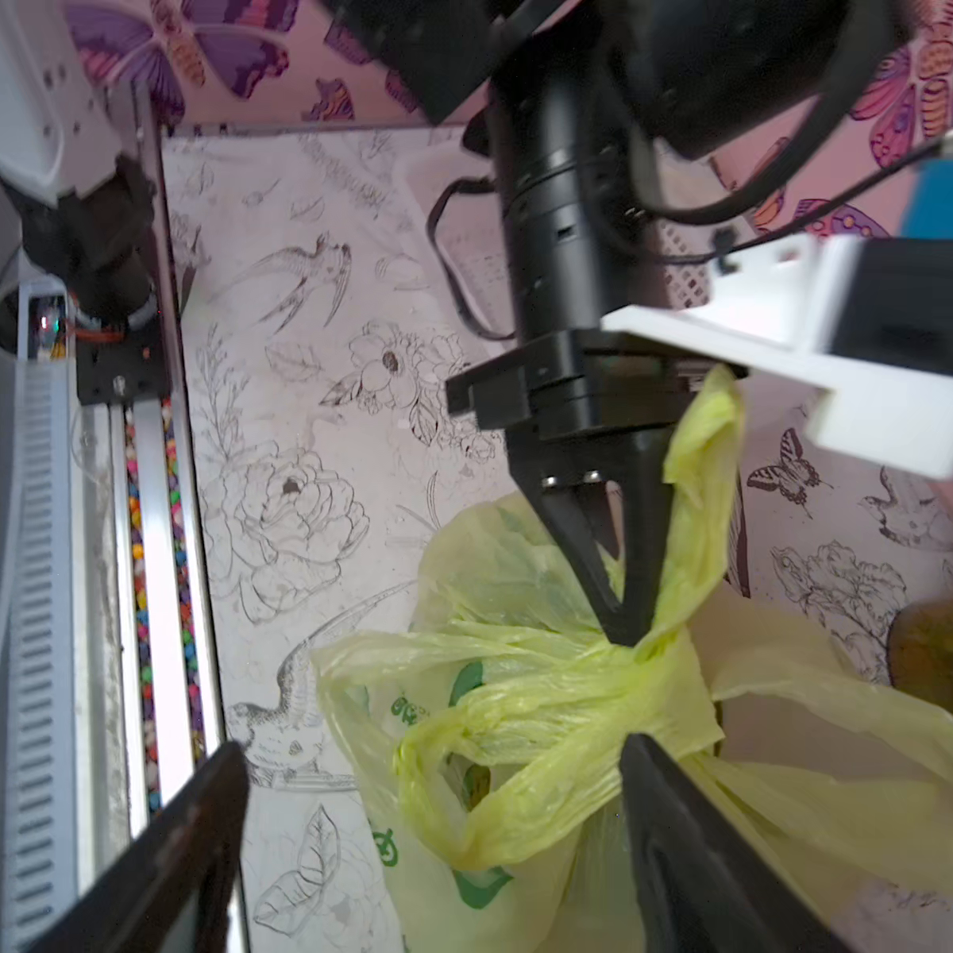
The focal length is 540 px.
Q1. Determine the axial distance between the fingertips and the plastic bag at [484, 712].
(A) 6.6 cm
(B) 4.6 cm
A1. A

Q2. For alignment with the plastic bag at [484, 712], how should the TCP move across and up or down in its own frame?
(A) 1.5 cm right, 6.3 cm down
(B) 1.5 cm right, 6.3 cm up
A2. A

